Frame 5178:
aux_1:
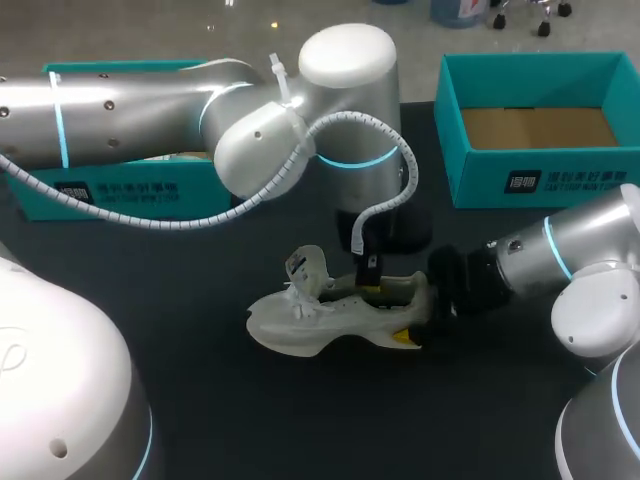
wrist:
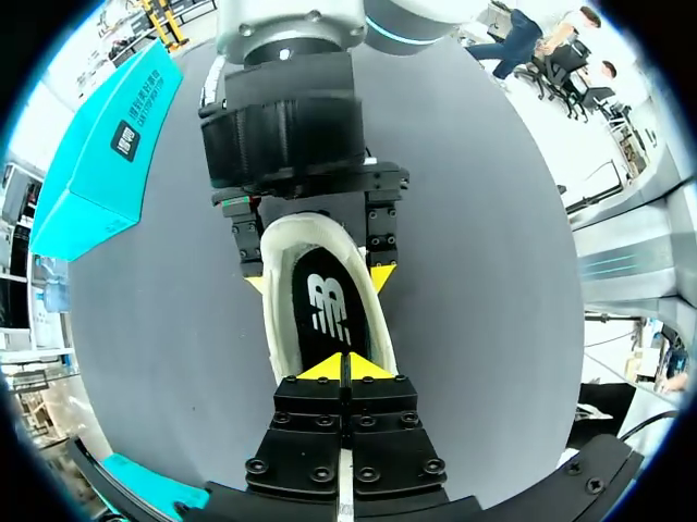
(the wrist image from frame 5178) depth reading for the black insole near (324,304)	18.1 centimetres
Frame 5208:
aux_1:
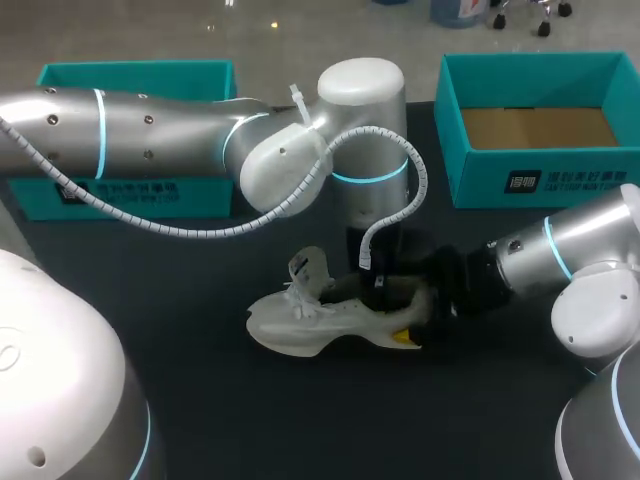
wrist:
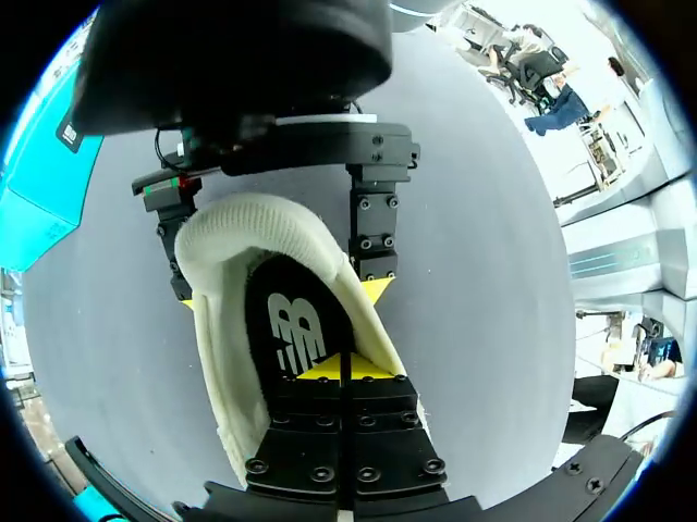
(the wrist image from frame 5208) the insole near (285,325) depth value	11.7 centimetres
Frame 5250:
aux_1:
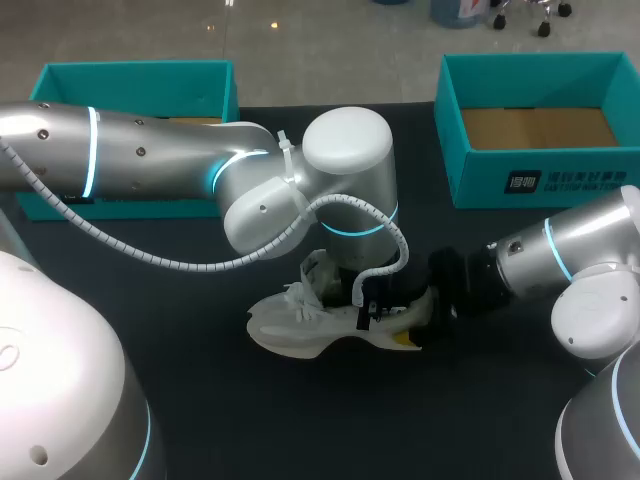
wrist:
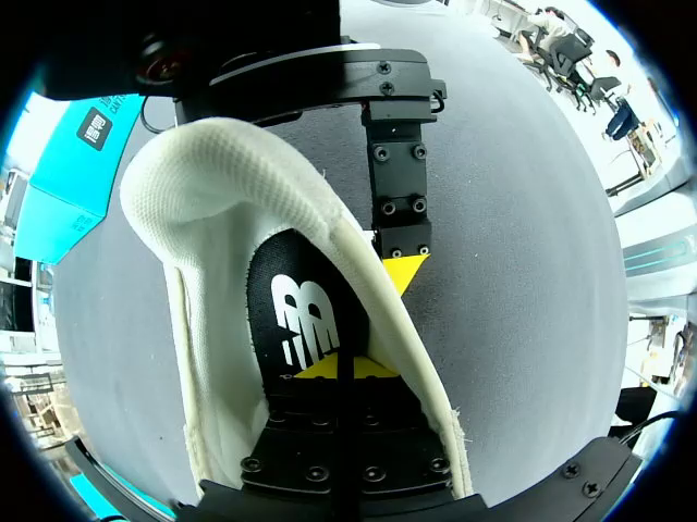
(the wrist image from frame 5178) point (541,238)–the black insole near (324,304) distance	30.9 centimetres
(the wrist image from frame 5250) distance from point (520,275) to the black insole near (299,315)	15.8 centimetres
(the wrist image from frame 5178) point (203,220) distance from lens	22.7 centimetres
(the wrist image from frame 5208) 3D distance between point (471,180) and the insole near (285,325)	23.2 centimetres
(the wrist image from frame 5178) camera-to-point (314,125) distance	6.7 centimetres
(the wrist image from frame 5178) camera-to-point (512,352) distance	21.7 centimetres
